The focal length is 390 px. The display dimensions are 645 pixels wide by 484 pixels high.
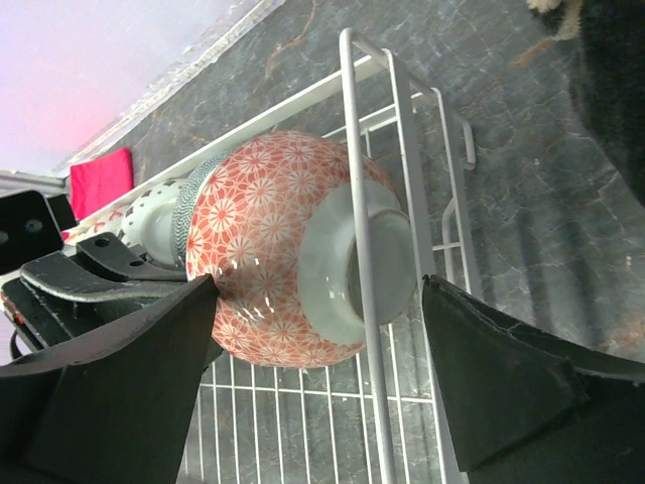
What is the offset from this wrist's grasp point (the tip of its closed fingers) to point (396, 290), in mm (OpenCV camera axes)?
(31, 2, 4)

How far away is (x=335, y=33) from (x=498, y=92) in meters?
0.16

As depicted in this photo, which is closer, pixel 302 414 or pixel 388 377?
pixel 388 377

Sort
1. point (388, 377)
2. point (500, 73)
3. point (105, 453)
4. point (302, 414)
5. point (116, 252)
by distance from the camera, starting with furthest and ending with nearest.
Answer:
point (302, 414) > point (388, 377) > point (500, 73) > point (116, 252) > point (105, 453)

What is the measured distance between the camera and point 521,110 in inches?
9.36

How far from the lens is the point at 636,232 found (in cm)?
19.9

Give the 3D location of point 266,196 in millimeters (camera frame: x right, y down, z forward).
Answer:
(-21, -18, 149)

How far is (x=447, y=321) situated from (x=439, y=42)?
23.2 cm

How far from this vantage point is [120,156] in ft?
1.90

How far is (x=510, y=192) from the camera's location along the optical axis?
0.24 metres

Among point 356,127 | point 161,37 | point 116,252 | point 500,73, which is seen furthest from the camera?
point 161,37

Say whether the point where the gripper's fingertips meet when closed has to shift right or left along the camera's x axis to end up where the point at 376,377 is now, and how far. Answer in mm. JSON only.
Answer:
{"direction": "right", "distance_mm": 20}

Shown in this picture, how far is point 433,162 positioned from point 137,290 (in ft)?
0.67

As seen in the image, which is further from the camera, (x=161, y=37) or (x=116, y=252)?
(x=161, y=37)

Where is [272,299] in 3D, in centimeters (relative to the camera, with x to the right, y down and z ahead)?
(-1.8, 2.1, 14.5)

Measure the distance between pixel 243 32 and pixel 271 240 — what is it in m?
0.36

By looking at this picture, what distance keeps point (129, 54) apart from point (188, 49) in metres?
0.07

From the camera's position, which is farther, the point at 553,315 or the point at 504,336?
the point at 553,315

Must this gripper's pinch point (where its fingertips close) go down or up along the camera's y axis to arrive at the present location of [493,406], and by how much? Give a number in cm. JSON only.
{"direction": "down", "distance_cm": 2.0}

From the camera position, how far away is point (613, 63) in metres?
0.11

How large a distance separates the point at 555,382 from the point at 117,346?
0.08 meters

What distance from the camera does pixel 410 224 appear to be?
0.531ft

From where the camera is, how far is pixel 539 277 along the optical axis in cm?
22.7

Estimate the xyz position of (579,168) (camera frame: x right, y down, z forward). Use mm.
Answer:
(143, -41, 217)

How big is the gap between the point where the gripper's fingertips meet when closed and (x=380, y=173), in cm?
5.8

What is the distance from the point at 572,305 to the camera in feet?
0.71

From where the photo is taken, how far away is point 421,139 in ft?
0.92
